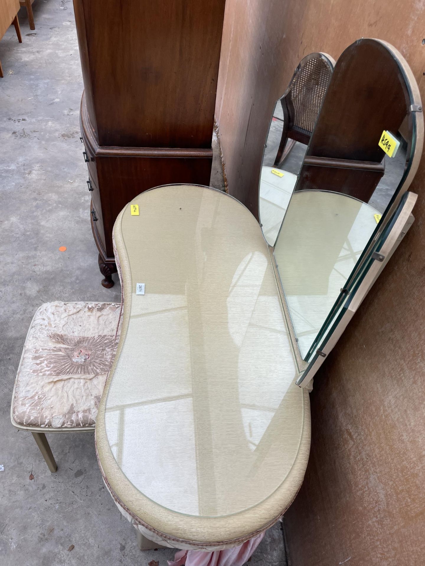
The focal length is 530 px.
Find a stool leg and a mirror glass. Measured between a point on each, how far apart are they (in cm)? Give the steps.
Stool leg: pixel (45, 450), depth ≈ 148.8 cm
Mirror glass: pixel (333, 189), depth ≈ 113.0 cm
Difference in the image plane ≈ 99.3 cm
Depth difference = 148.8 − 113.0 = 35.8 cm
Straight-line distance = √(difference in the image plane² + depth difference²) = √(99.3² + 35.8²) = 105.6 cm
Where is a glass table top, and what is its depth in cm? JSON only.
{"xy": [202, 358], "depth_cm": 119.9}
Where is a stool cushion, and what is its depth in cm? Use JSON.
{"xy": [65, 364], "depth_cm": 145.4}
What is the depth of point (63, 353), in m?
1.48
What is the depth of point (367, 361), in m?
1.07
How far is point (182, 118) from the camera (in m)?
1.65
